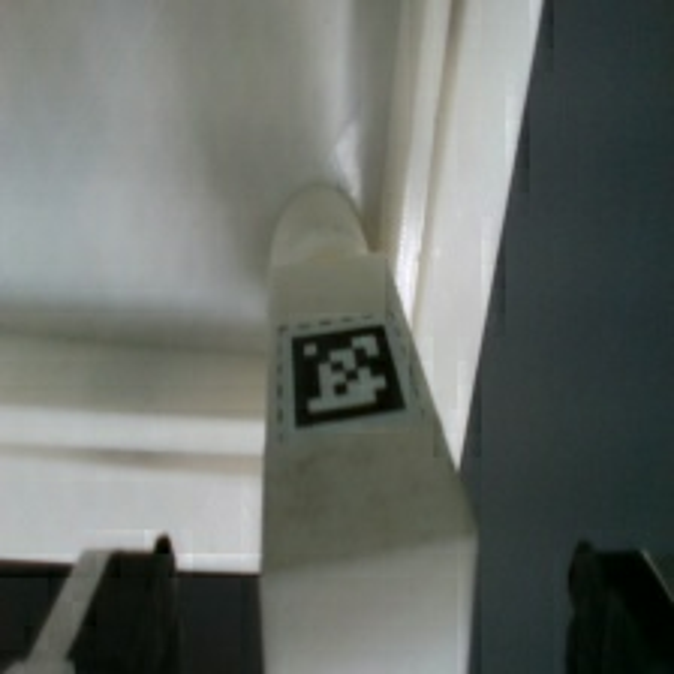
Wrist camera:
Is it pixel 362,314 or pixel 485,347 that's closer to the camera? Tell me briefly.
Should be pixel 362,314.
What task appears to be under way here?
Apparently assembling white furniture-like parts
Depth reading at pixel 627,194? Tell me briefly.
Around 6.8 in.
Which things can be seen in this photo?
A white post with a black-and-white square marker, a white panel with raised edges, a dark surface and two dark gripper fingers.
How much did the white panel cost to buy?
Can't tell from the photo
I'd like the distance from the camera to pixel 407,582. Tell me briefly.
2.7 in.
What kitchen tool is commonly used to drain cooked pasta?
A colander
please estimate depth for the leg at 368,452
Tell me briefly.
About 3.2 in from the camera.
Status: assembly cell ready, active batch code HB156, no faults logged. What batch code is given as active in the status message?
The active batch code is HB156.
